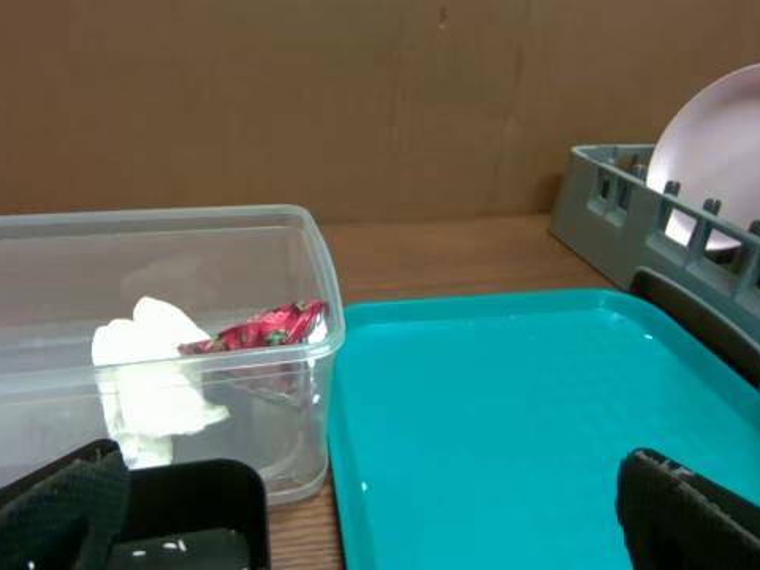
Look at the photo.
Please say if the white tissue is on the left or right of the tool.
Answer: left
